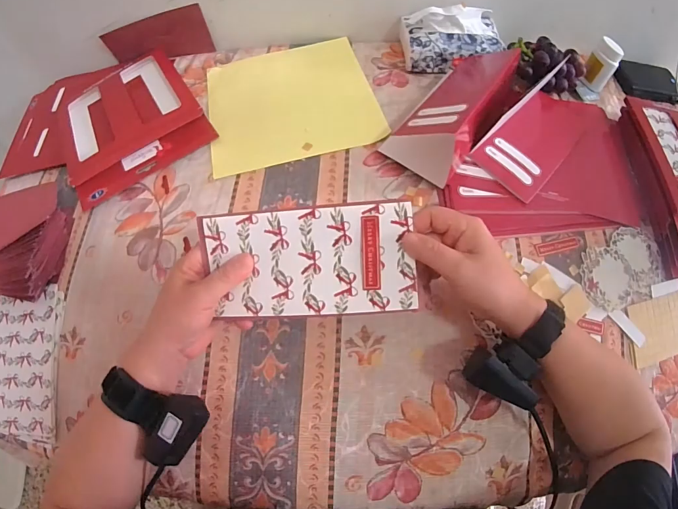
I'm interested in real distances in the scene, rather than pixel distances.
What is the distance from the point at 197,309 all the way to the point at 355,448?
183 millimetres

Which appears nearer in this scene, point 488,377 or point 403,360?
point 488,377

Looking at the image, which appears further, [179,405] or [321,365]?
[321,365]

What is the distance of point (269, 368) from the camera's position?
14.19 inches

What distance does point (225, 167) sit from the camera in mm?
448

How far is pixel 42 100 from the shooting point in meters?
0.514

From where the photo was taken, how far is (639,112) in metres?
0.410

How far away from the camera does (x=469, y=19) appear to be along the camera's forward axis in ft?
1.536

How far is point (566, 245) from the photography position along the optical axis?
0.398 metres

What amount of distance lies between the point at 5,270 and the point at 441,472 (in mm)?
478

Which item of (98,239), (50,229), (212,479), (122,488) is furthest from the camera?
(98,239)

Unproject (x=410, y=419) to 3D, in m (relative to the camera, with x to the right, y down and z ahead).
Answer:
(0.068, 0.148, 0.340)

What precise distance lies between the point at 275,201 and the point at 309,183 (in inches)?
1.68

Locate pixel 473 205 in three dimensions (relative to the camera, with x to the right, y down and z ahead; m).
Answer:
(0.143, -0.049, 0.409)

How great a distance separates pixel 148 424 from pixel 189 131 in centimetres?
34.8

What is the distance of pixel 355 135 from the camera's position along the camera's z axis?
458 millimetres

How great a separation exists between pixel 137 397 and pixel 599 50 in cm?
71.2

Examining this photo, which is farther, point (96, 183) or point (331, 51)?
point (331, 51)

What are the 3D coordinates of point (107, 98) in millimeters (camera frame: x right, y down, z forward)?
(-333, -225, 486)

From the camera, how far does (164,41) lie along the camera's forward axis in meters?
0.508

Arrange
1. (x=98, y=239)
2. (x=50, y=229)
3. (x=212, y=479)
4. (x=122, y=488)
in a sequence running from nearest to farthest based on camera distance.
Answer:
(x=122, y=488), (x=212, y=479), (x=50, y=229), (x=98, y=239)

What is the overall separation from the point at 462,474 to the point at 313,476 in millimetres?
135

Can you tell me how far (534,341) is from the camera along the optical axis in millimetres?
295
